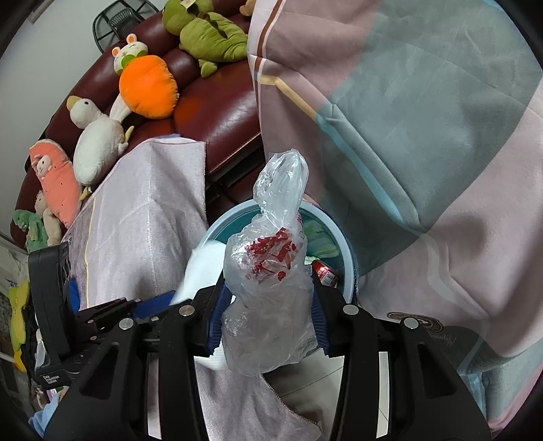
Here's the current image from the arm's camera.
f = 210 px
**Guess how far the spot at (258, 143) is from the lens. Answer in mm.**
548 mm.

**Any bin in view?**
Yes.

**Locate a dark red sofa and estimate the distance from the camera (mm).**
(221, 115), 501 mm

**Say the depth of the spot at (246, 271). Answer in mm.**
96 mm.

